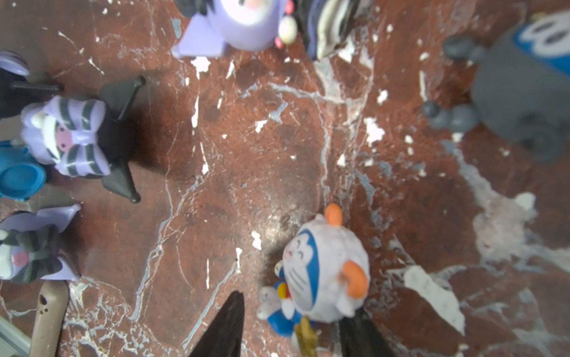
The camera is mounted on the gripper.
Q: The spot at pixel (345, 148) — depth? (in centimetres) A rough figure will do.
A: I'd say 9 cm.
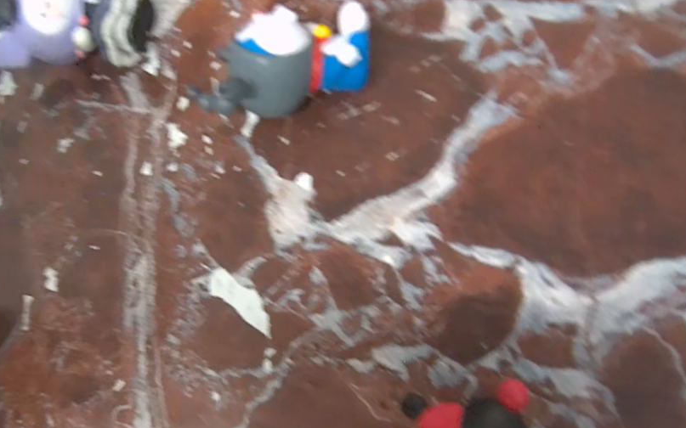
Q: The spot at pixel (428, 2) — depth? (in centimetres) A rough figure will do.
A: I'd say 20 cm.
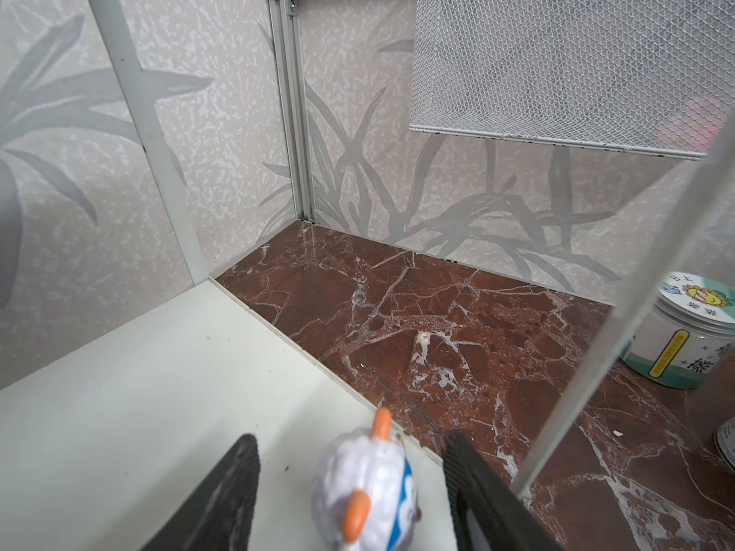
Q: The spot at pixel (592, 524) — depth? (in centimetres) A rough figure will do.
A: I'd say 25 cm.
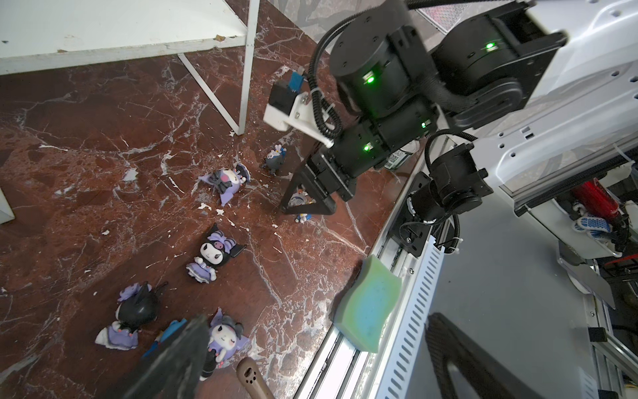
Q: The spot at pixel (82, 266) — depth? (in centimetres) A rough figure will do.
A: I'd say 25 cm.
